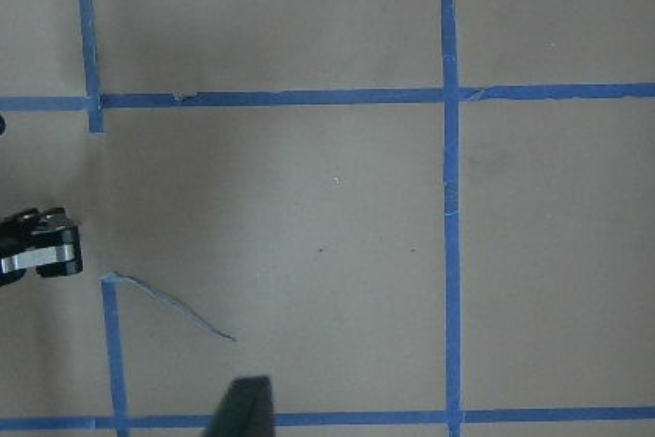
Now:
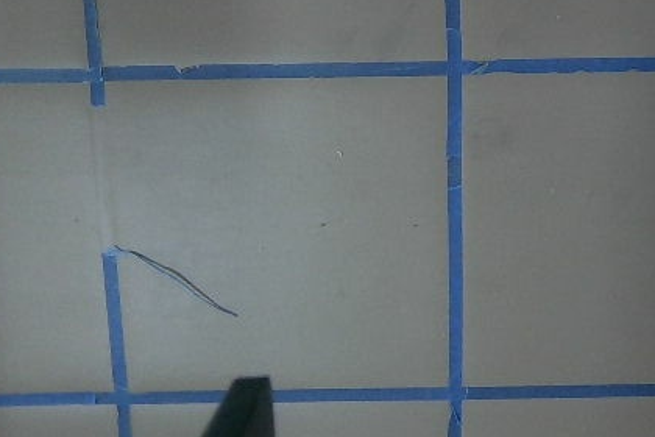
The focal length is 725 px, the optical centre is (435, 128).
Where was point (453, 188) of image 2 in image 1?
[449, 213]
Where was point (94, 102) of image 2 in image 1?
[92, 129]
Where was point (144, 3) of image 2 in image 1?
[142, 32]
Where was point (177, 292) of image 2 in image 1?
[175, 317]
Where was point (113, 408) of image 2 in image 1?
[112, 432]
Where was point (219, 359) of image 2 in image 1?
[217, 384]
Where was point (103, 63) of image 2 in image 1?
[101, 91]
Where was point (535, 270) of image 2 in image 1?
[532, 295]
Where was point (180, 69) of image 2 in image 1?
[178, 97]
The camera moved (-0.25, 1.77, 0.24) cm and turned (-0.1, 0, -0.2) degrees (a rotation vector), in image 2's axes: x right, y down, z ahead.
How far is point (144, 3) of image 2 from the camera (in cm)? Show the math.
In image 1: (142, 32)
Lens distortion: small
With the camera's turn undone = (142, 32) rotated by (0.1, 0, 0.2) degrees = (142, 30)
Disparity in y = 30 - 3 = 27 px
Pixels from centre = 30 - 128 = -98 px
Depth = (focal length * move down - pixels from centre * move ahead) / disparity = (725 * 1.77 - (-98) * 0.24) / 27 = (1283.25 - (-23.52)) / 27 = 1306.77 / 27 = 48.4 cm
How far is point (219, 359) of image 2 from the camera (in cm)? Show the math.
In image 1: (217, 384)
Lens distortion: small
With the camera's turn undone = (217, 384) rotated by (0.1, 0, 0.2) degrees = (216, 382)
Disparity in y = 382 - 359 = 23 px
Pixels from centre = 382 - 128 = 254 px
Depth = (focal length * move down - pixels from centre * move ahead) / disparity = (725 * 1.77 - 254 * 0.24) / 23 = (1283.25 - 60.96) / 23 = 1222.29 / 23 = 53.1 cm
